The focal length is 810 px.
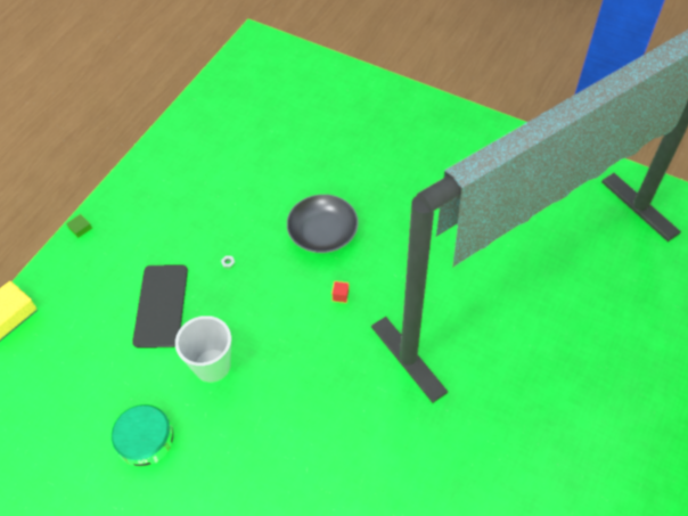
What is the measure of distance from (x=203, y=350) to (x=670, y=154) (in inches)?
31.33

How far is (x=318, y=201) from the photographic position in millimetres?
1414

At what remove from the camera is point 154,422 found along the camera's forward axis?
3.870 feet

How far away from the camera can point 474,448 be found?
118.1 cm

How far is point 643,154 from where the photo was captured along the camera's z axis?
2.30m

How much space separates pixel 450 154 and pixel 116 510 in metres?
0.83

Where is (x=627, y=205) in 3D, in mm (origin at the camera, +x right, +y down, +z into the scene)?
(496, -92, 1410)

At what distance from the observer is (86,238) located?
55.24 inches

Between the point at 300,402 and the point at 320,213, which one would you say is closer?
the point at 300,402

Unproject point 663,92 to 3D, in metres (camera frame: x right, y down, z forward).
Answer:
(0.421, -0.218, 1.060)

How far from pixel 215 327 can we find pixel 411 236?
0.40 m

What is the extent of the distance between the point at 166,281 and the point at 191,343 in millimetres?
150

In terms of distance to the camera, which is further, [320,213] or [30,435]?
[320,213]

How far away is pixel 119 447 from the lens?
116.0 cm

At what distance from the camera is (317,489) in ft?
3.79

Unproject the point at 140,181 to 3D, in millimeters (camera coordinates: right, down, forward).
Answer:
(-368, -138, 1469)

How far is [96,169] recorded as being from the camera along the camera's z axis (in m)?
2.31

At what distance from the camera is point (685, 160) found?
89.80 inches

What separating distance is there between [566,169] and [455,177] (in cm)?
20.8

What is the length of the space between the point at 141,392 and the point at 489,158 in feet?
2.14
